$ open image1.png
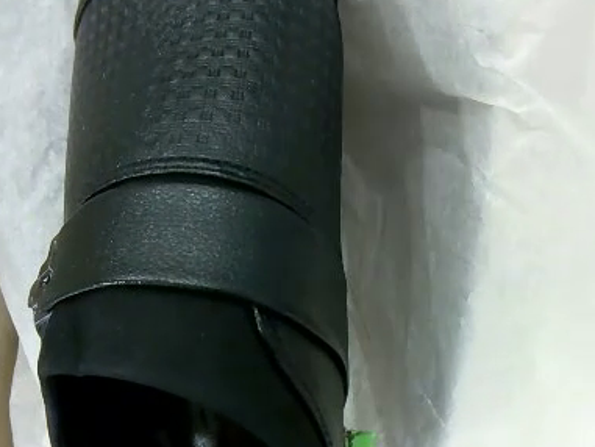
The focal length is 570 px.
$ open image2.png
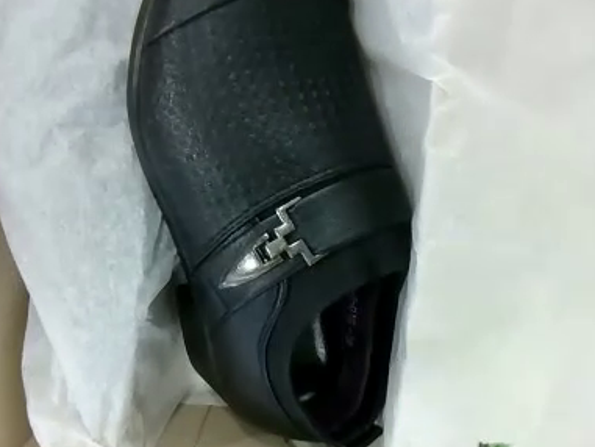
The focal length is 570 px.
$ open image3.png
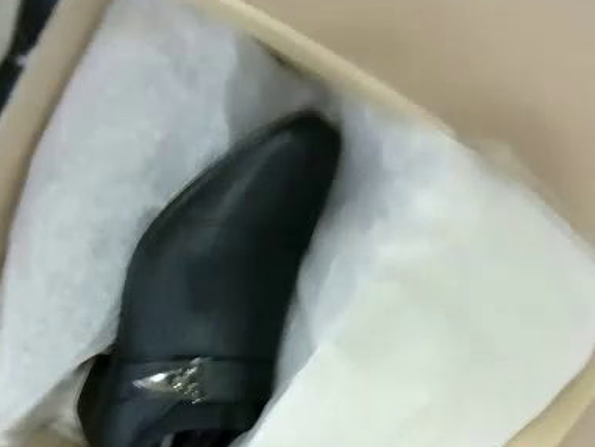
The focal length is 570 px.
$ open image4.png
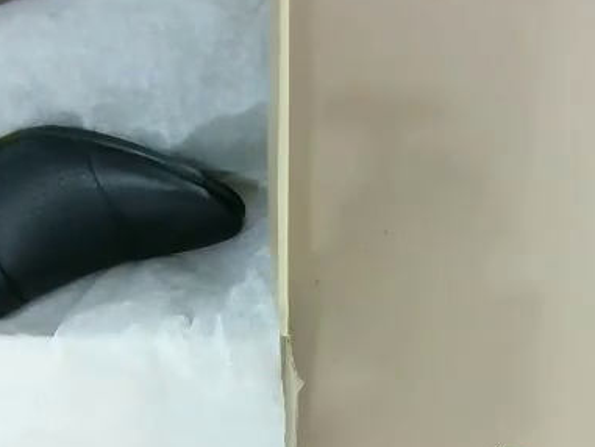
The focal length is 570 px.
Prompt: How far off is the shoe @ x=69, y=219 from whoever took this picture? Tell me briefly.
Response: It's roughly 11.6 inches from the lens.

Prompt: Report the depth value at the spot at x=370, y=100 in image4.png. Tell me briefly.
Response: Approximately 15.4 inches.

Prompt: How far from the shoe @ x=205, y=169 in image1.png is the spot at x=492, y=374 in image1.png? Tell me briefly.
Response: Around 4.3 inches, point to point.

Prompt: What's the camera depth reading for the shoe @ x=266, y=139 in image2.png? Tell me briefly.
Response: Approximately 7.9 inches.

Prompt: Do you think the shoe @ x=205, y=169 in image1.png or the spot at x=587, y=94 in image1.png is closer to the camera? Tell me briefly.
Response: The shoe @ x=205, y=169 in image1.png.

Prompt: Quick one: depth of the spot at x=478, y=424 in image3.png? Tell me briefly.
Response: 14.2 inches.

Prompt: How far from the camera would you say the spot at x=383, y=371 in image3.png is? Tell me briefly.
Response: Roughly 11.6 inches.

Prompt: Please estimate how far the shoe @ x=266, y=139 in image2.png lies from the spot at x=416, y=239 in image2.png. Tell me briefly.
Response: It comes to 2.5 inches.

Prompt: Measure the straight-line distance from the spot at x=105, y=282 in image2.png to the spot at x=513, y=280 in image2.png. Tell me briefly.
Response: 6.5 inches

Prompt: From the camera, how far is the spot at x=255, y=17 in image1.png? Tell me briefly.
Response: Its depth is about 4.6 inches.

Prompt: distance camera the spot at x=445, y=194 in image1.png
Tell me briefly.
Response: It's 6.0 inches away.

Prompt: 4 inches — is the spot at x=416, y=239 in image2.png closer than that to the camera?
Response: No

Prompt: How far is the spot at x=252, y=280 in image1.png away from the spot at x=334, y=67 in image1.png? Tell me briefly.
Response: Estimated: 2.4 inches.

